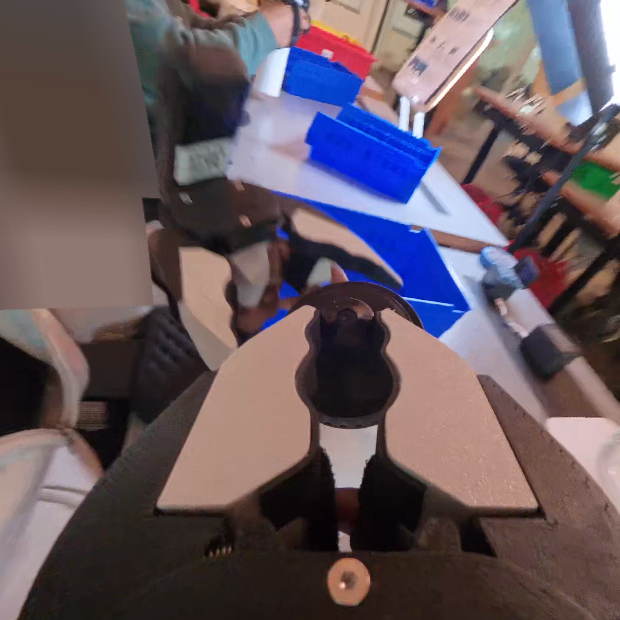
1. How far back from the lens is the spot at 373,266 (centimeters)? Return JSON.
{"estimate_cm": 25.1}
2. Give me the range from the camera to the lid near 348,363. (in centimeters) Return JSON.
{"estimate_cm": 13.8}
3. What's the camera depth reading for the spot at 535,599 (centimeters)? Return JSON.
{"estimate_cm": 4.3}
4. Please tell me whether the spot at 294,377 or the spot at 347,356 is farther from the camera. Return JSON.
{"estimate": "spot at 347,356"}
